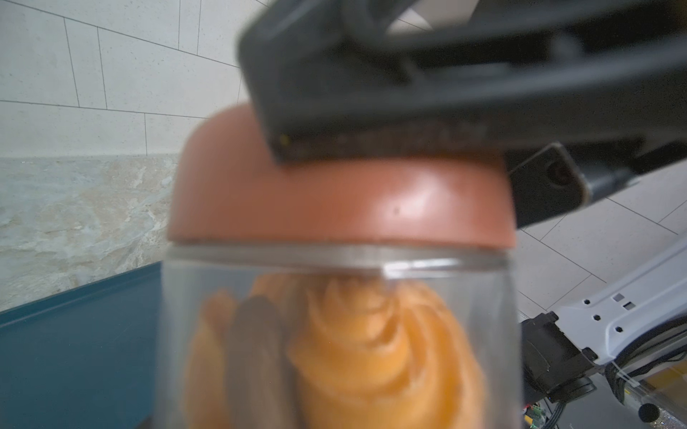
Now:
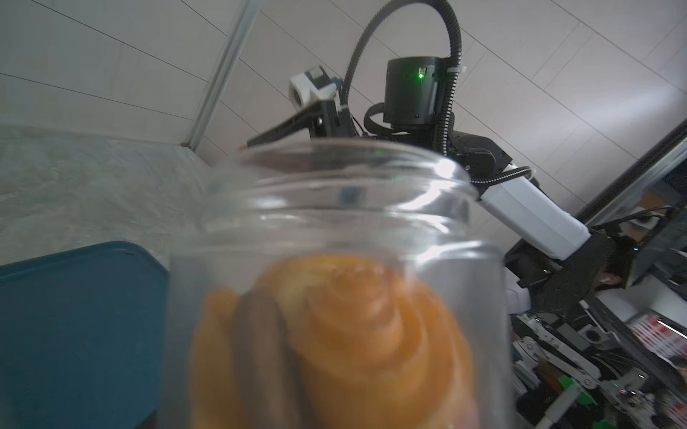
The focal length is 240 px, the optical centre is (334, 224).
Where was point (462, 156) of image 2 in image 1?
moved
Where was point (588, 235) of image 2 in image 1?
moved
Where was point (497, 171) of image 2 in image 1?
moved
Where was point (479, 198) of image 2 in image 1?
moved
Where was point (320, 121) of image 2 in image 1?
moved
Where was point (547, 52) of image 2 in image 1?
out of view
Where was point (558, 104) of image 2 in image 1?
out of view
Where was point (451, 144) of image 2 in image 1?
moved
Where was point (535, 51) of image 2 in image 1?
out of view
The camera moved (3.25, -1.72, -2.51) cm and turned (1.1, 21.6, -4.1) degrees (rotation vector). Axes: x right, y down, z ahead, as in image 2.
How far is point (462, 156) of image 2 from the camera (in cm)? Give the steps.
Match in image 1: it moved, so can't triangulate
Depth ≈ 28.8 cm
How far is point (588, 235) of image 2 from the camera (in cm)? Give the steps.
Match in image 1: it moved, so can't triangulate
Depth ≈ 33.3 cm
